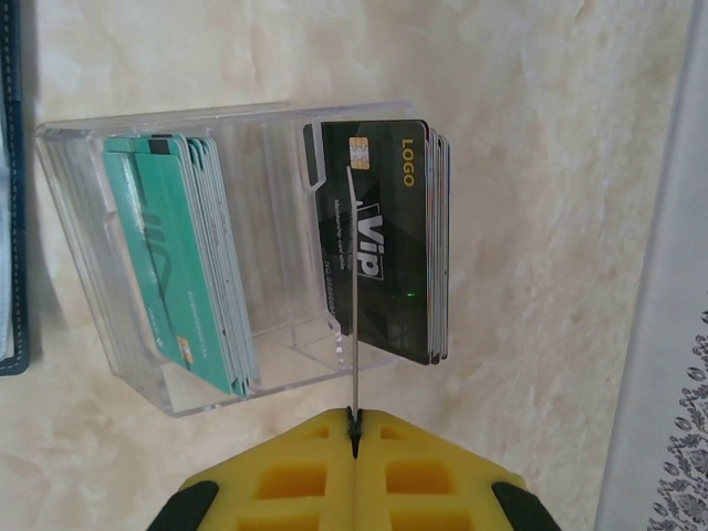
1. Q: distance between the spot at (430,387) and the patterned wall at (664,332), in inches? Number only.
10.8
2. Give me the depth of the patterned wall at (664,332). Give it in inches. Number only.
16.3
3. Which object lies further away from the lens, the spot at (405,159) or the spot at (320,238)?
spot at (320,238)
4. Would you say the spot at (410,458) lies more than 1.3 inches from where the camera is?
yes
